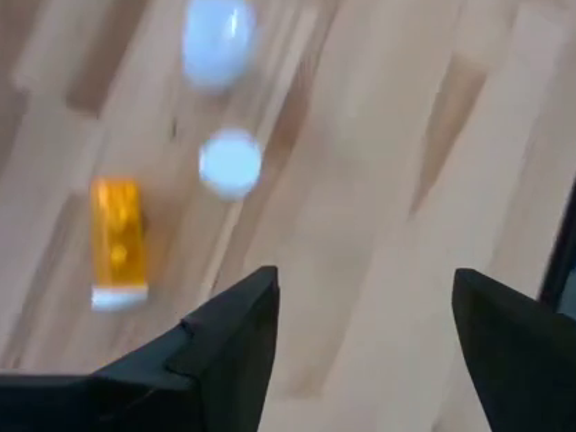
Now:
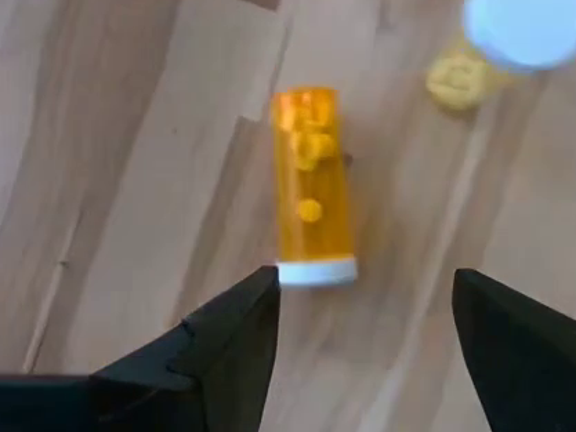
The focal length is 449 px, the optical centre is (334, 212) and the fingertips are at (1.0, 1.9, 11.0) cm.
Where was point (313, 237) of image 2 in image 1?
[119, 273]
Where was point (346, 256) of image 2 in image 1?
[141, 284]
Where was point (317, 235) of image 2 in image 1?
[121, 271]
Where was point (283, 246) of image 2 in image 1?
[98, 278]
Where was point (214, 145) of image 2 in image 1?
[50, 210]
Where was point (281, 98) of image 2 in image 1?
[101, 184]
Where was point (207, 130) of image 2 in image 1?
[45, 200]
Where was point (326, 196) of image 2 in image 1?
[128, 247]
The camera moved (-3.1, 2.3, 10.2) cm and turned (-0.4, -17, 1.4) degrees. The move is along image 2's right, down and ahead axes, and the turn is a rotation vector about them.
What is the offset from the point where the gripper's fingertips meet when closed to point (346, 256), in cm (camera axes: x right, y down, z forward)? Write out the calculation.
In image 1: (141, 284)
Lens distortion: small
Without the rotation = (141, 284) rotated by (0.4, 17, -1.4) degrees = (286, 278)
Parallax in x = 286 - 346 = -60 px
Pixels from centre = 286 - 334 = -48 px
Depth = (focal length * move right - pixels from centre * move ahead) / parallax = (449 * (-3.1) - (-48) * 10.2) / (-60) = (-1391.9 - (-489.6)) / (-60) = -902.3 / (-60) = 15.0 cm
Right of the camera = (x - centre x) * depth / focal length = (346 - 334) * 15.0 / 449 = 0.4 cm
Down from the camera = (y - centre y) * depth / focal length = (256 - 212) * 15.0 / 449 = 1.5 cm
From the fingertips = (right, down, depth) - fingertips = (0.4, 1.5, 15.0) - (1.0, 1.9, 11.0) = (-0.6, -0.4, 4.0) cm
Between the fingers? no
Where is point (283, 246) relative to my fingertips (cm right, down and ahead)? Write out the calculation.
In image 1: (98, 278)
Lens distortion: small, but there's too little parallax to triangulate reliably
Depth ~ 14.4 cm
Right of the camera = (x - centre x) * depth / focal length = (283 - 334) * 14.4 / 449 = -1.6 cm
Down from the camera = (y - centre y) * depth / focal length = (246 - 212) * 14.4 / 449 = 1.1 cm
From the fingertips = (right, down, depth) - fingertips = (-1.6, 1.1, 14.4) - (1.0, 1.9, 11.0) = (-2.6, -0.8, 3.4) cm
Between the fingers? no
